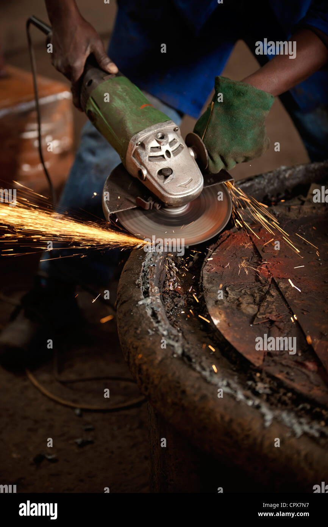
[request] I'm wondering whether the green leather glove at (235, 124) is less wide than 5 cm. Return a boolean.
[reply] False
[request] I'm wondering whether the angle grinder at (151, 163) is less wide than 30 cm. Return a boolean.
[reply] True
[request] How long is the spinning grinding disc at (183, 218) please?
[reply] 20 cm.
